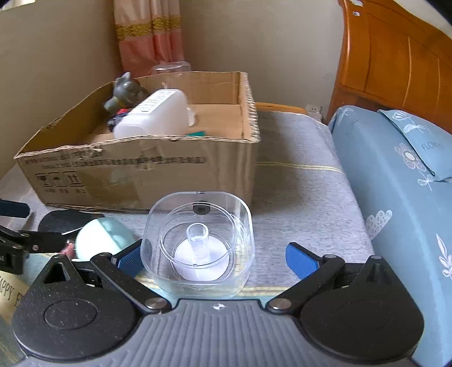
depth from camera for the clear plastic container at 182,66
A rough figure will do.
About 236 mm from the camera.
